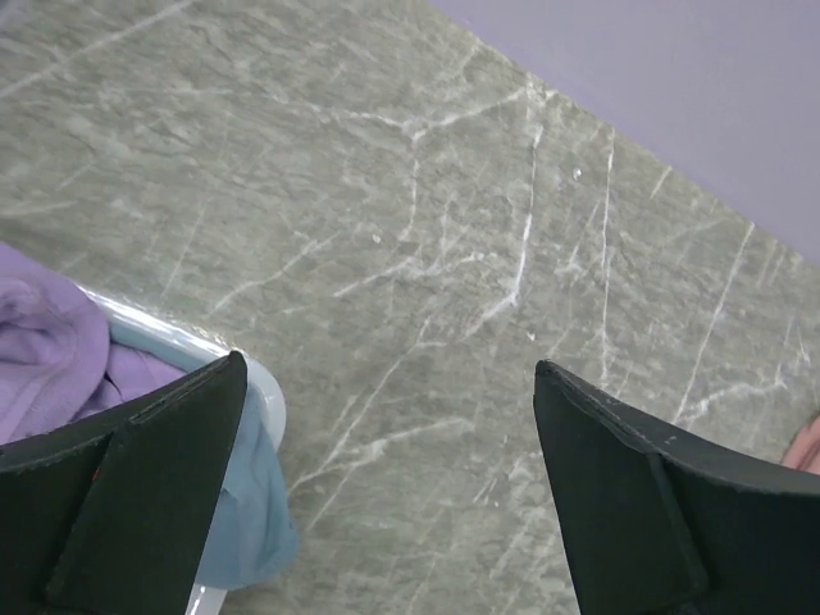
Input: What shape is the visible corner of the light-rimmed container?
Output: It is rounded.
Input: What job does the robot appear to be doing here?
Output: Probably handling or sorting cloth items
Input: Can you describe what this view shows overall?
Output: A grey marbled surface with pale veins fills most of the view, with a plain lavender-grey area at the upper right. At the lower left, purple and blue fabric lies in and over a container with a light rim, and a bit of pinkish material shows at the right edge. Two dark gripper fingers reach in from the bottom.
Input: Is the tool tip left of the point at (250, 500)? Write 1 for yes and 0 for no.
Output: 0
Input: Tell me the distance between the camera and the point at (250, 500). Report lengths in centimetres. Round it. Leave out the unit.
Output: 25
